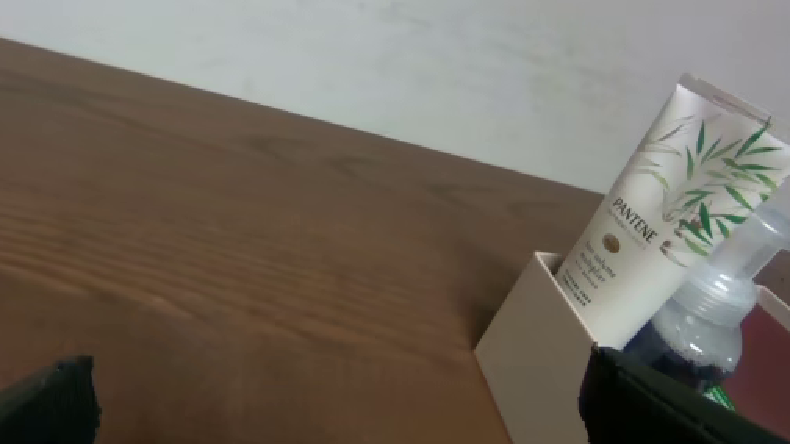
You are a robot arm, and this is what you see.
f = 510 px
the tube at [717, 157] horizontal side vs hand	right
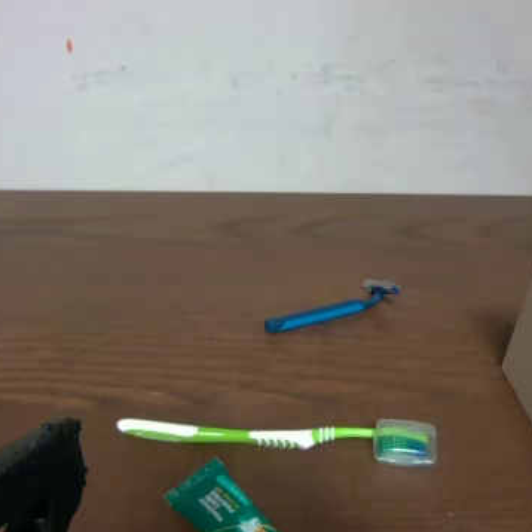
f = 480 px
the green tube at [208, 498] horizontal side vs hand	left
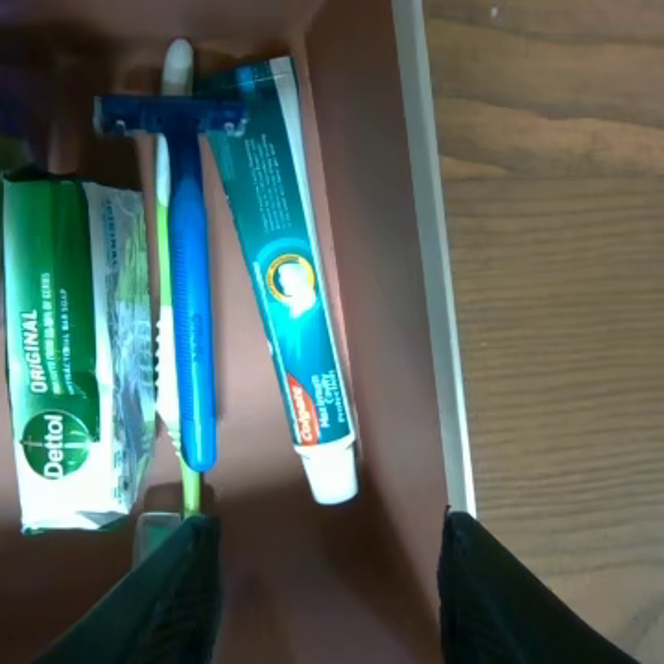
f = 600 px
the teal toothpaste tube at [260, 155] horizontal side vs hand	left
